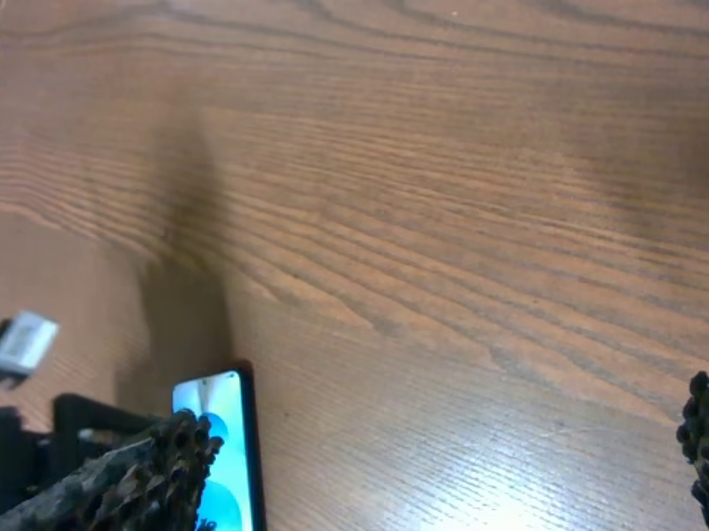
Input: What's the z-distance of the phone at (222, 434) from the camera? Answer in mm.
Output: around 340 mm
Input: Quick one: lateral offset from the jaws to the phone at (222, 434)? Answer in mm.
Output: left by 147 mm
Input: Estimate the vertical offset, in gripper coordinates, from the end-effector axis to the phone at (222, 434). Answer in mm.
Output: down by 181 mm
